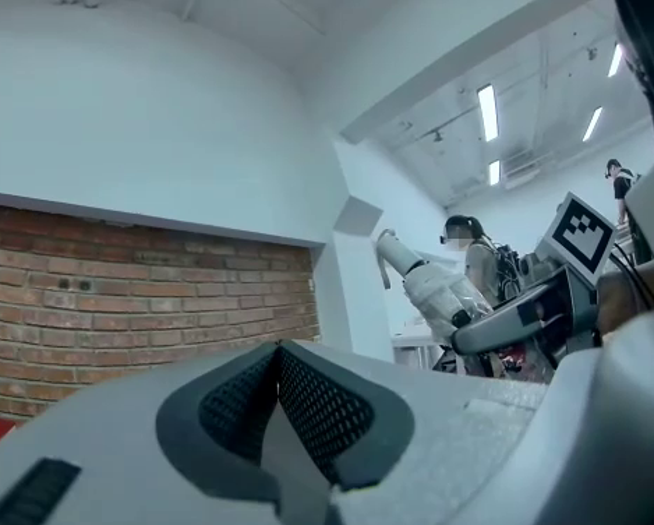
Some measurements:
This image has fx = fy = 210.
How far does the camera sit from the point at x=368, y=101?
Around 114.8 cm.
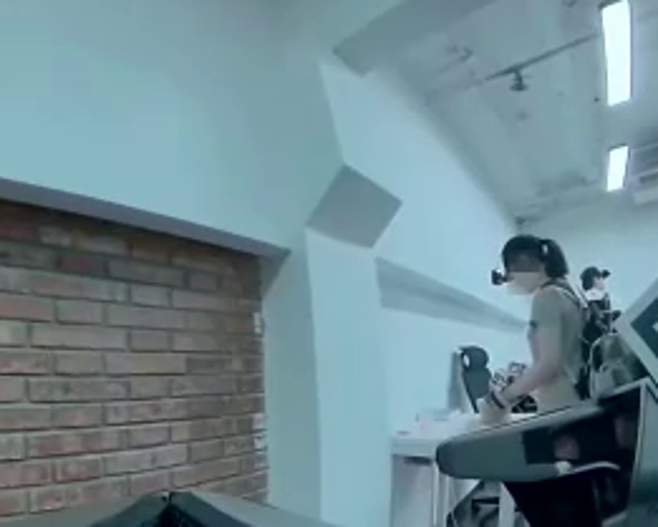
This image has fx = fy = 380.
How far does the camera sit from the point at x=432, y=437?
Around 167.7 cm.
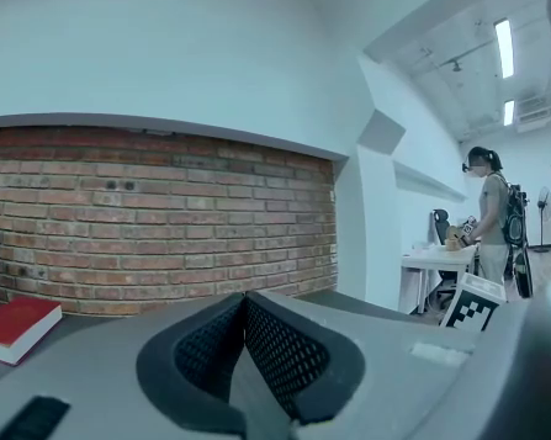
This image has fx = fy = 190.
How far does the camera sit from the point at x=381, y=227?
Around 107.1 cm.
